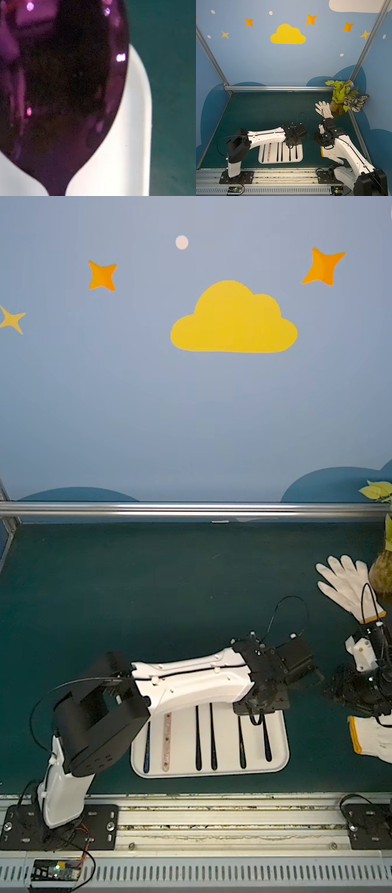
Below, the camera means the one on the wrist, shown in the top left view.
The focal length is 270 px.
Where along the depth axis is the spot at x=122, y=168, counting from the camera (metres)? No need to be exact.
0.13 metres
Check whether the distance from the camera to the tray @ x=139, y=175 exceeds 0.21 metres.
no
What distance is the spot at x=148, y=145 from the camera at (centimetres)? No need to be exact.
13 centimetres
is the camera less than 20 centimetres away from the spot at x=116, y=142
yes
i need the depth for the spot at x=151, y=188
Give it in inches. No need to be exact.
6 inches
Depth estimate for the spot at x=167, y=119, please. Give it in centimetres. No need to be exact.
14 centimetres
